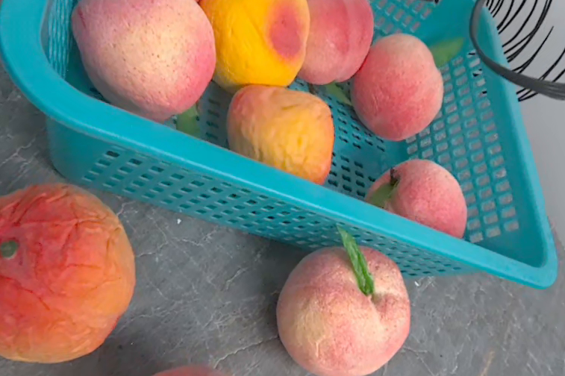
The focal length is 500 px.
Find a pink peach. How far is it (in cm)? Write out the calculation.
Location: (143, 34)
Endpoints: (87, 74), (204, 15)
Apparent size = √((204 - 87)² + (74 - 15)²) = 131 px
Actual size ≈ 6.8 cm
Distance from the camera = focal length · actual size / apparent size = 500 · 6.8 / 131 = 26.0 cm
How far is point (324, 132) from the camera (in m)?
0.307
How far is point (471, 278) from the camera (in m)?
0.469
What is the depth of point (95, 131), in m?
0.177
